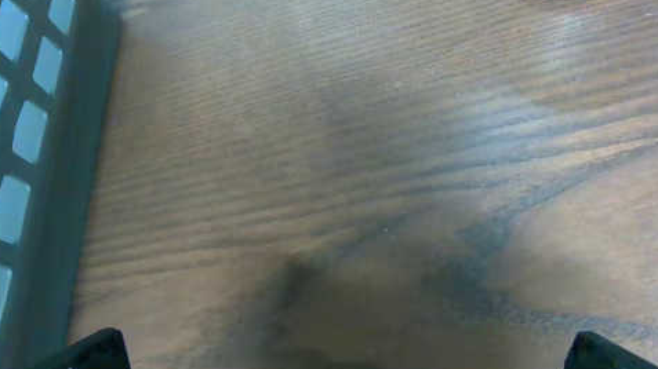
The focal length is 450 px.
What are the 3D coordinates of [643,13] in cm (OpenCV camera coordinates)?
(14.3, -7.8, 19.9)

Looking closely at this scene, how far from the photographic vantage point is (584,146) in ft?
0.598

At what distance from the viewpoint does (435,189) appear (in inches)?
7.57

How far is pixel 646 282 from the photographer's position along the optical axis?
156 millimetres

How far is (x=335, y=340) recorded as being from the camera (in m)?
0.178

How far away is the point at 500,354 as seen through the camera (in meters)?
0.160

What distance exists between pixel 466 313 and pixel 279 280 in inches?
3.12

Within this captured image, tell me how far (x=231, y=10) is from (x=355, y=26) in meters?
0.081

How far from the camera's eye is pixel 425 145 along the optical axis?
20.2cm

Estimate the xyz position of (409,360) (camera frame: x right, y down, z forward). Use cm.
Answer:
(3.1, 6.7, 16.8)

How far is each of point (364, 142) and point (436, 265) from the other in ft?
0.219

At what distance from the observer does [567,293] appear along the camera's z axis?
16.2 cm

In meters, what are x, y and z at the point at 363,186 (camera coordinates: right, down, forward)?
(0.016, 0.001, 0.202)

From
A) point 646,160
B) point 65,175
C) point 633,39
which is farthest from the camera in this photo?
point 65,175

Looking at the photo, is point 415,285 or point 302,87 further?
point 302,87

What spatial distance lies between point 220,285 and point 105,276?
0.204 ft

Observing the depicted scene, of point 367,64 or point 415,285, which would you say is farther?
point 367,64

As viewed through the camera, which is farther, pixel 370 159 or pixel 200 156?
pixel 200 156

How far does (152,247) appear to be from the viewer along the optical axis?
0.218 m

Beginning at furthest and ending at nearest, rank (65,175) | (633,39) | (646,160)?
(65,175)
(633,39)
(646,160)

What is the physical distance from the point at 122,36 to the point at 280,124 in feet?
0.449

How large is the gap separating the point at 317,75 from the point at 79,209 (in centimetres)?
13.9

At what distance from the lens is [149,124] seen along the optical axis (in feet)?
0.823
